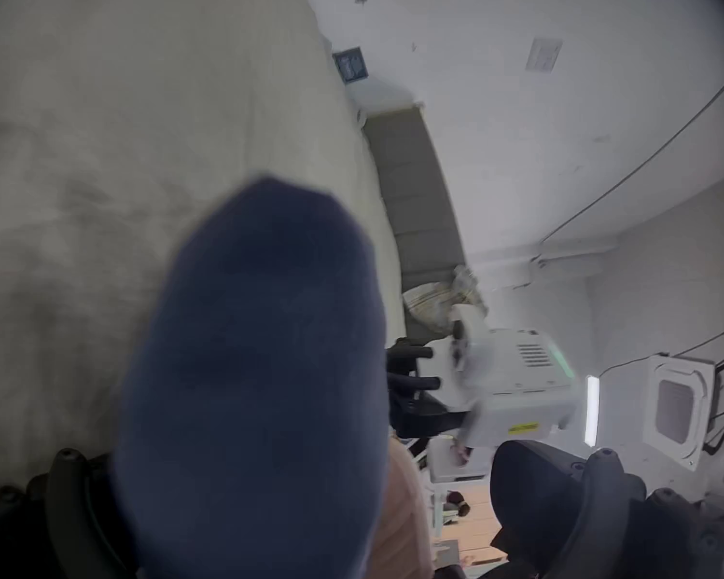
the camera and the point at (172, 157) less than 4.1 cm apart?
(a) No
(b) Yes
(a)

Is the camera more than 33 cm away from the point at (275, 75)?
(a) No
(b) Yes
(a)

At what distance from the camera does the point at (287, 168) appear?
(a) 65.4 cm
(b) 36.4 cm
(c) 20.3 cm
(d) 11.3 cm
(c)

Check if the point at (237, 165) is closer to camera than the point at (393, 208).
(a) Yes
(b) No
(a)

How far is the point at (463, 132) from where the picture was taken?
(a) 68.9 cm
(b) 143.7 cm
(b)

